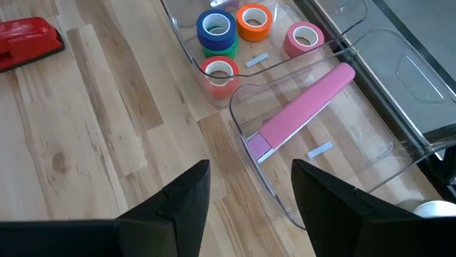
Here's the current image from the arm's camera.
Measure the gap from the fingertips to the red stapler. Reply in plain English.

About 41.6 centimetres straight-line.

how much distance between gripper fingers and the blue roll near (216,40)
Reply in plain English.

The fingertips are 28.5 centimetres from the blue roll near (216,40).

Is the fingertip distance to the green roll near (230,52) shorter than 20 centimetres? (Y/N)

N

